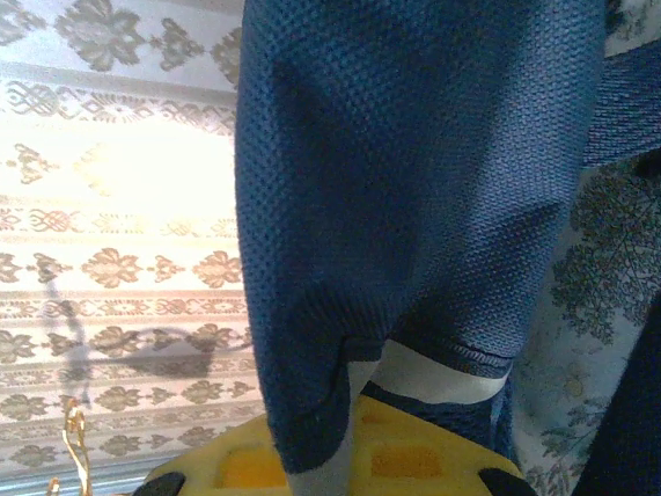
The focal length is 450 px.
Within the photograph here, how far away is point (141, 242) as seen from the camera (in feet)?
1.820

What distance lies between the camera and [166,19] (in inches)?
16.15

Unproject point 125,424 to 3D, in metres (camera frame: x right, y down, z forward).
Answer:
(-0.358, 0.309, 0.778)

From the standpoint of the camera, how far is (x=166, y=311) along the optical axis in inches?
25.07

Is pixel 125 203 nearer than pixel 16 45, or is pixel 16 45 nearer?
pixel 16 45

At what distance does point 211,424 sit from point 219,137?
58.6cm

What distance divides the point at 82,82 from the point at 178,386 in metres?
0.509

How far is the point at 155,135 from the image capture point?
1.559 feet

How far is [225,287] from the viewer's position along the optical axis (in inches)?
25.13

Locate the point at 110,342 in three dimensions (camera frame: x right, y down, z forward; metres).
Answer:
(-0.318, 0.137, 0.646)

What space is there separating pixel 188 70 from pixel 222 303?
1.092 ft

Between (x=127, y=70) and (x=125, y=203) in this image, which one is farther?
(x=125, y=203)

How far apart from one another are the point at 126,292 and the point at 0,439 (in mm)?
378

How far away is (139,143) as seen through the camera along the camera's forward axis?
0.476 m

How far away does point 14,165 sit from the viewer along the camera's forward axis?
45.5 cm

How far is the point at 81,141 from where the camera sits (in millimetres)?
459

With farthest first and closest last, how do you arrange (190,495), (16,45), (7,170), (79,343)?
(79,343) → (7,170) → (16,45) → (190,495)

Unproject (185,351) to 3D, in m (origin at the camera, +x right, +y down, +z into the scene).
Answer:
(-0.226, 0.162, 0.701)

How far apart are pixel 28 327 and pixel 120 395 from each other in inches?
7.95

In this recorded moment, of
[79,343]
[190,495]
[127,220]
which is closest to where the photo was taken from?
[190,495]

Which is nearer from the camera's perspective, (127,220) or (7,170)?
(7,170)

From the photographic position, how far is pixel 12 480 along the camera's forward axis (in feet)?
2.568

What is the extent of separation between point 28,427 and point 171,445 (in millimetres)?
250
